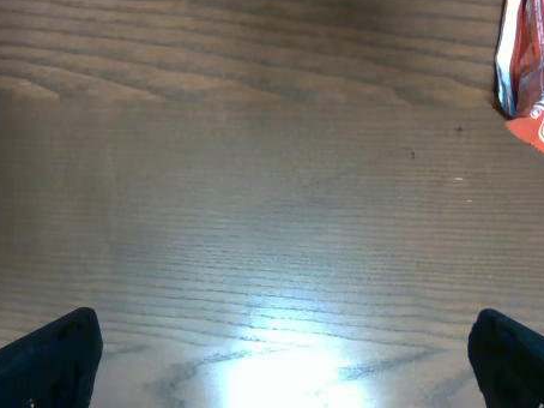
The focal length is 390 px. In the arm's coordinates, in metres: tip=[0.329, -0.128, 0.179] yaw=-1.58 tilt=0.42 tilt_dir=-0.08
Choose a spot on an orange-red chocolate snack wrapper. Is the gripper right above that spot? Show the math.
Orange-red chocolate snack wrapper: at (537, 53)
Spot straight below the gripper: (273, 230)
Gap right in the image ~ 0.184 m
Gap up in the image ~ 0.128 m
Image right, in the arm's axes = (cos(yaw), sin(yaw)) = (cos(-1.58), sin(-1.58)) = (-0.009, -1.000)
Image up, in the arm's axes = (-sin(yaw), cos(yaw)) = (1.000, -0.009)
Move = gap right * image right + gap up * image up = 0.184 * (-0.009, -1.000) + 0.128 * (1.000, -0.009) = (0.126, -0.185) m
Goal = tip + move = (0.329, -0.128) + (0.126, -0.185) = (0.455, -0.313) m
Distance to move = sqrt(0.126**2 + (-0.185)**2) = 0.224 m
Lined up (within 0.02 m)? 0.224 >= 0.02, so no
